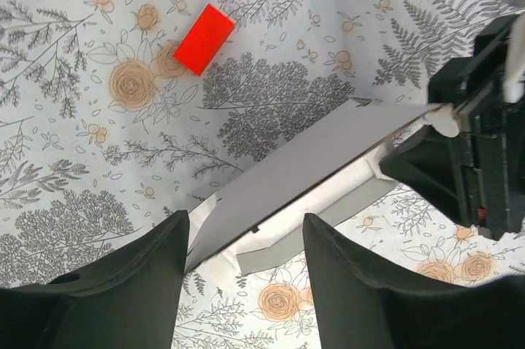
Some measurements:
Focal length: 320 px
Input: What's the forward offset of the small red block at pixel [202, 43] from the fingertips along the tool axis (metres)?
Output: Approximately 0.160 m.
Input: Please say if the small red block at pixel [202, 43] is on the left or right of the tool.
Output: Left.
